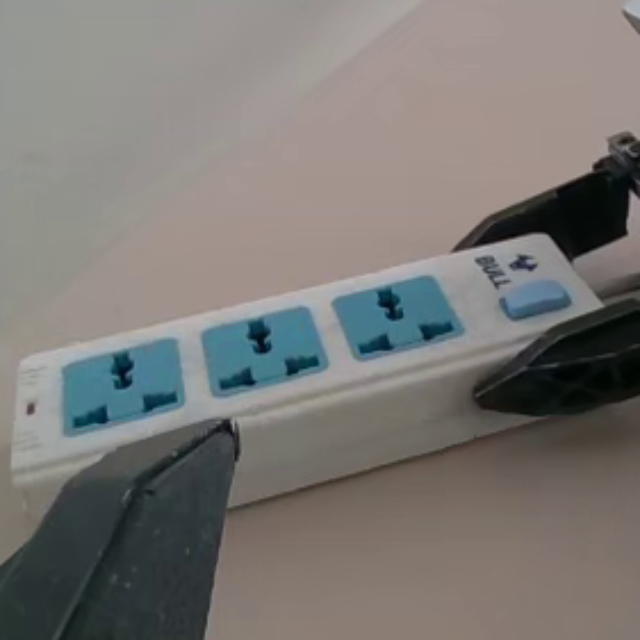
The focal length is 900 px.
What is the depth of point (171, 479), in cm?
8.3
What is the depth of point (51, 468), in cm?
24.7
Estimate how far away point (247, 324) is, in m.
0.29
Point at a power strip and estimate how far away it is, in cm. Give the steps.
Location: (340, 379)
Edge pixels: (13, 459), (540, 331)
Span in the image = √((540 − 13)² + (459 − 331)²) = 542 px
Physical span ≈ 15.5 cm
Depth = focal length × physical span / span in the image = 900 × 15.5 / 542 = 25.7 cm
